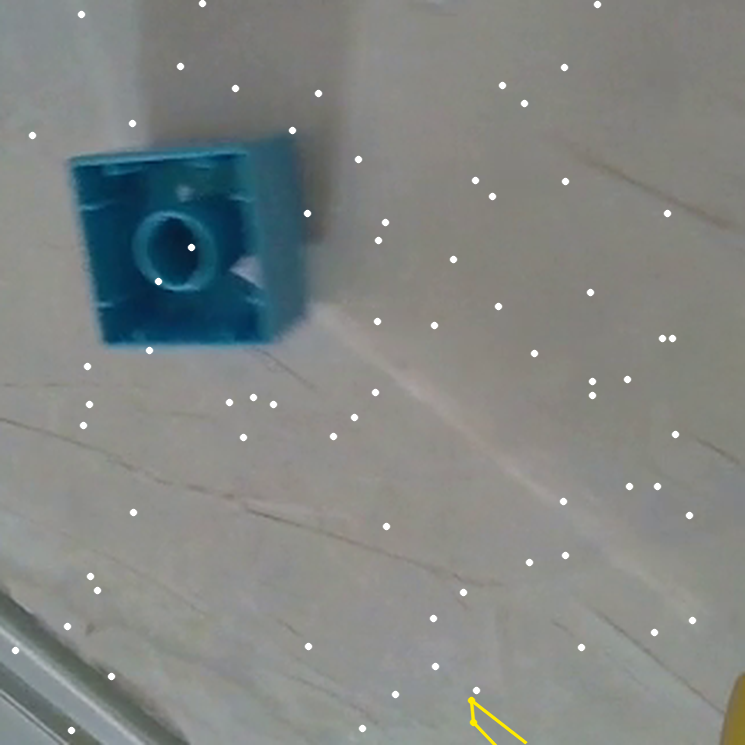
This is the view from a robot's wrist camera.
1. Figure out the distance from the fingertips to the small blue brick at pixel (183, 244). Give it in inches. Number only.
3.3
